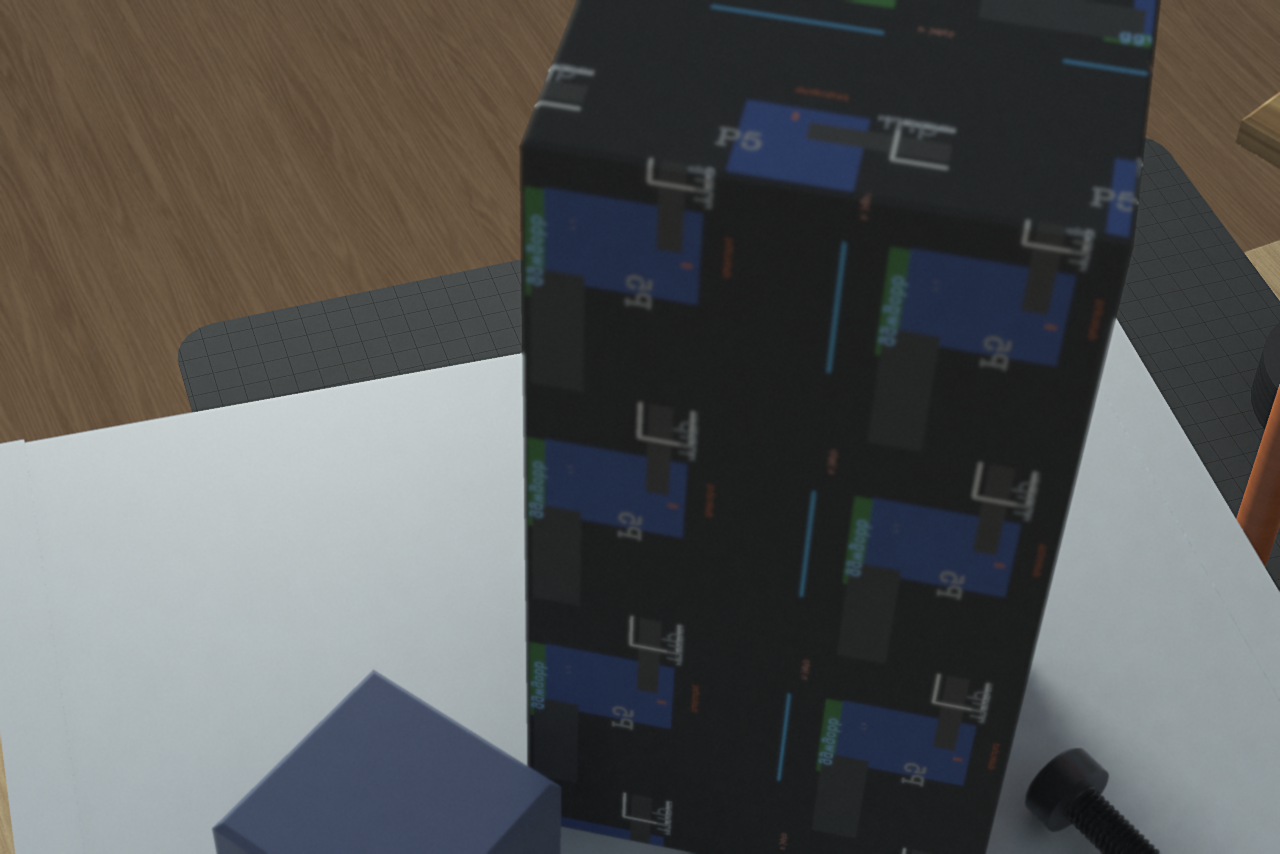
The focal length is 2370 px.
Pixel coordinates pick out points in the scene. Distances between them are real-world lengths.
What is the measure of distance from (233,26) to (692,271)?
2077 mm

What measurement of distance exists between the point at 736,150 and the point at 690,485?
0.06 metres

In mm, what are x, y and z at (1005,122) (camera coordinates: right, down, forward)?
(50, -42, 325)

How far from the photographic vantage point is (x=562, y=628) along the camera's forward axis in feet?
1.29

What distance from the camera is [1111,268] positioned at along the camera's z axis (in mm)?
313

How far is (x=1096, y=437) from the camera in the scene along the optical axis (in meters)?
0.51

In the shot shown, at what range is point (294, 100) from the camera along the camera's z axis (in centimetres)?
225.8

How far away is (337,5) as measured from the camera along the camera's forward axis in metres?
2.36

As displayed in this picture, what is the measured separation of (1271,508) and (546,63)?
70.86 inches

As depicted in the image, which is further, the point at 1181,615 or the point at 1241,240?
the point at 1241,240

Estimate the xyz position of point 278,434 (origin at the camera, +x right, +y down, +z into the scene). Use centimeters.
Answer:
(-7.7, 0.2, 50.3)

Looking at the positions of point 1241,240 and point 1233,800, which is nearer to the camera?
point 1233,800

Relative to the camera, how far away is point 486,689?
45.9 cm

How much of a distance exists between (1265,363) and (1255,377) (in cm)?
1.3

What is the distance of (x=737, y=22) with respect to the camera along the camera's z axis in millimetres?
339

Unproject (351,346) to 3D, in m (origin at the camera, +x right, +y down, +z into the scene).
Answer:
(-0.096, -0.027, 0.789)

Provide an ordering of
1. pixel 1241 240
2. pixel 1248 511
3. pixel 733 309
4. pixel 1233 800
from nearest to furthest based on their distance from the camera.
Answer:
1. pixel 733 309
2. pixel 1233 800
3. pixel 1248 511
4. pixel 1241 240

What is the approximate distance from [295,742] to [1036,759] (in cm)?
14.1

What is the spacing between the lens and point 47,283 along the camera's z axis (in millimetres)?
2078

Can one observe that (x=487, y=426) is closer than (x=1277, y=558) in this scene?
Yes

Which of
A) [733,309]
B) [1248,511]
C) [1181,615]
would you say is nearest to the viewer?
[733,309]

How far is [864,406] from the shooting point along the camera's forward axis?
0.34 m
